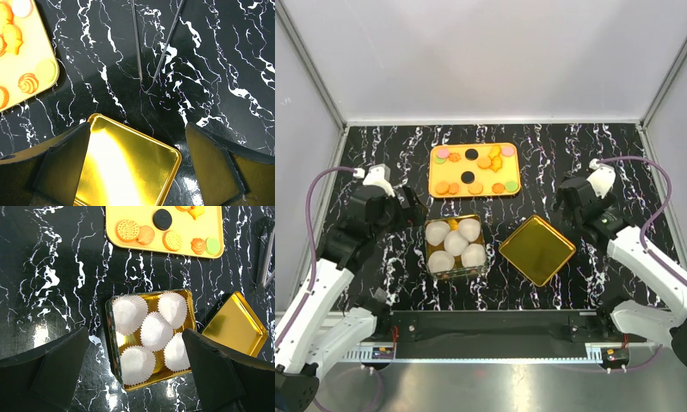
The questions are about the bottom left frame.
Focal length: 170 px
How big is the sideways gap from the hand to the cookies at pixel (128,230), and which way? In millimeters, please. left by 20 mm
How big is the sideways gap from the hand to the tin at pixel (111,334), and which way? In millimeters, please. left by 50 mm
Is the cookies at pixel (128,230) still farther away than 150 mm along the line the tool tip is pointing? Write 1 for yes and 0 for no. 1
